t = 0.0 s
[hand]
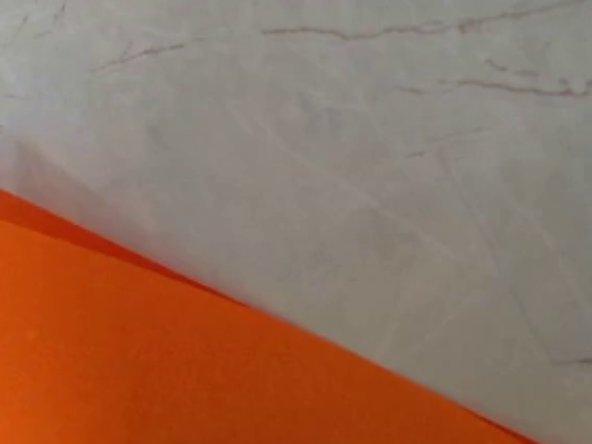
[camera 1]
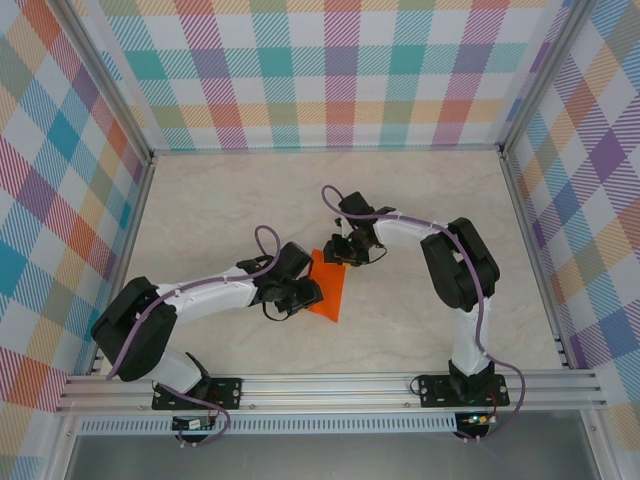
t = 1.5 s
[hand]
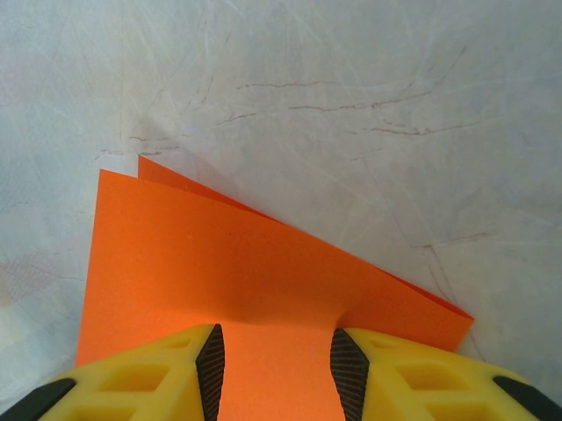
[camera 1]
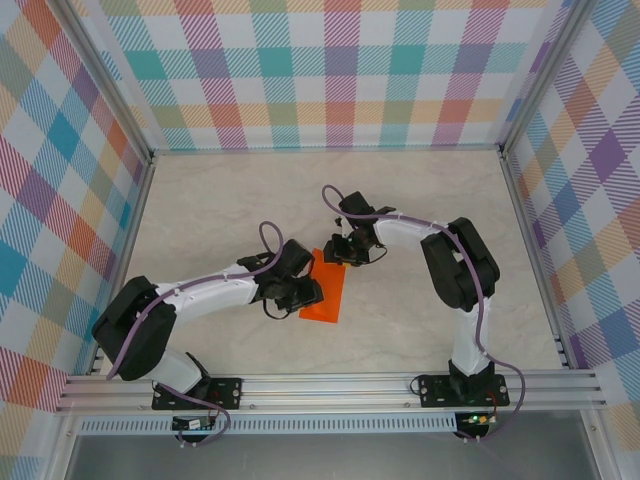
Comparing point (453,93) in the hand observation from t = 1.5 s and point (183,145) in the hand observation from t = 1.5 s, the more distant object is point (183,145) in the hand observation from t = 1.5 s.
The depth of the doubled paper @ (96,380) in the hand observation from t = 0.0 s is 0.097 m.
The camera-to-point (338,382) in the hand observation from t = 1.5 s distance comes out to 0.093 m.
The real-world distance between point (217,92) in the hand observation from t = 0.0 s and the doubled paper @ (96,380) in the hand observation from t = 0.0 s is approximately 0.039 m.
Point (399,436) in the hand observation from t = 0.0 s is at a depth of 0.083 m.
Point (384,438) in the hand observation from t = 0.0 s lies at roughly 0.083 m from the camera.
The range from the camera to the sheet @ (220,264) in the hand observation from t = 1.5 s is 0.101 m.
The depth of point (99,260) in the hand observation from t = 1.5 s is 0.131 m.
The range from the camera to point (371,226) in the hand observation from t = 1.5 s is 0.076 m.
